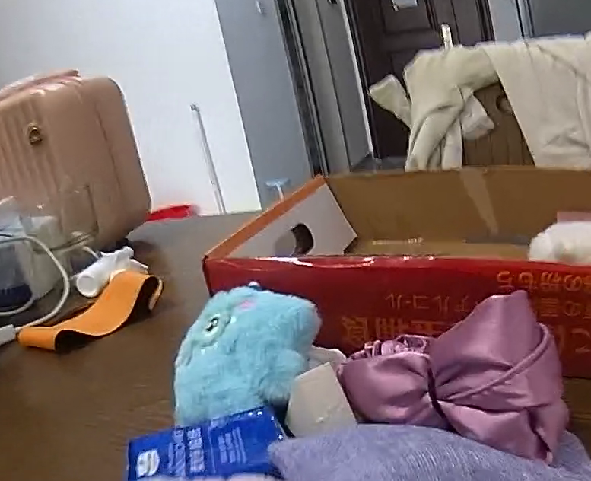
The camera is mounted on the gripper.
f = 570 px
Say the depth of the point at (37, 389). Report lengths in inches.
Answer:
~15.1 in.
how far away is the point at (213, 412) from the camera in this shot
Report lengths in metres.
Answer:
~0.276 m.
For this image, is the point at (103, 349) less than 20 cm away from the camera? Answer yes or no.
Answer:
No.
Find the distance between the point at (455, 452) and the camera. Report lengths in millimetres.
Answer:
~186 mm.
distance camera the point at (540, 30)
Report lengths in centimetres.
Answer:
~264.8 cm.
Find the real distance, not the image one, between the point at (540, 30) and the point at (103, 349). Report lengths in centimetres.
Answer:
~292.4 cm.
